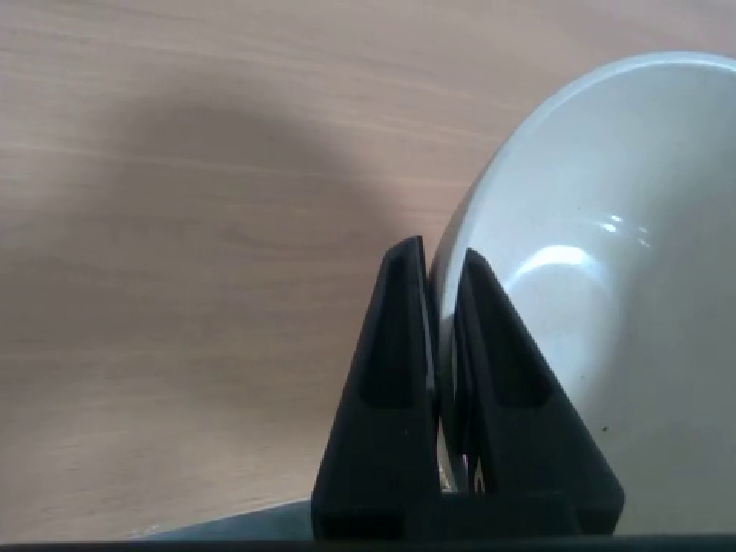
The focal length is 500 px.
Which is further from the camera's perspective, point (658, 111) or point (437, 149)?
point (437, 149)

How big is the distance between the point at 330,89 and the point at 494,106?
0.380ft

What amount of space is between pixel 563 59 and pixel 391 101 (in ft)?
0.655

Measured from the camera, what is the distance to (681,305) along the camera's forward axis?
0.161 m

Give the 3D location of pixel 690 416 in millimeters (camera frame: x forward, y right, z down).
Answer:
(153, 103, 45)

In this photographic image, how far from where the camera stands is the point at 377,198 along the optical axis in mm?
236

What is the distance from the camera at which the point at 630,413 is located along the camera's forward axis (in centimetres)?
15.9

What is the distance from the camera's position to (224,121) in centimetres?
21.9

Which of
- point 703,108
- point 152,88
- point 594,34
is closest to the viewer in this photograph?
point 703,108

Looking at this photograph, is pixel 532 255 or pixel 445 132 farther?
pixel 445 132

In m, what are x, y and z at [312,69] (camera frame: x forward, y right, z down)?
(0.257, -0.028, -0.105)

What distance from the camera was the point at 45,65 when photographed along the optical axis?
0.642ft

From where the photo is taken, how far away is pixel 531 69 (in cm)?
35.9

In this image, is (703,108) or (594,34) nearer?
(703,108)

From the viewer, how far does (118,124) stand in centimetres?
19.8

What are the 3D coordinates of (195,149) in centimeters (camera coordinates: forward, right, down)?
(20.7, -6.9, -5.1)

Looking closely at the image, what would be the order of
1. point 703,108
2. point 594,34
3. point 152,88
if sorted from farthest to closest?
point 594,34 → point 152,88 → point 703,108

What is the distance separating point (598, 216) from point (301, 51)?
17.7 cm

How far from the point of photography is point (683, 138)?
0.137 meters

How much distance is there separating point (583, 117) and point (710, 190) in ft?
0.176

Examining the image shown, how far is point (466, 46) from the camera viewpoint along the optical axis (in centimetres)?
33.5

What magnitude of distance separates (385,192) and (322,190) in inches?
1.27

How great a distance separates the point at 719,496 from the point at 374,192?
0.174m
